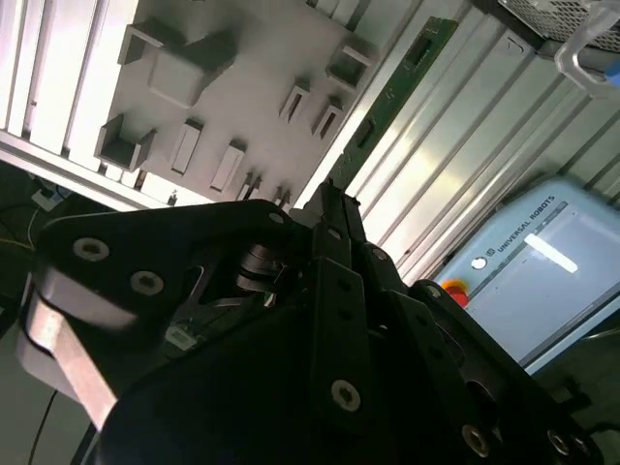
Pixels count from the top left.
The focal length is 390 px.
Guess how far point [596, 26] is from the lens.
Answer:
8.5 inches
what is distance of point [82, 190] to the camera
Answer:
16.8 inches
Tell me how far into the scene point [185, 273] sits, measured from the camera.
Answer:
3.2 inches
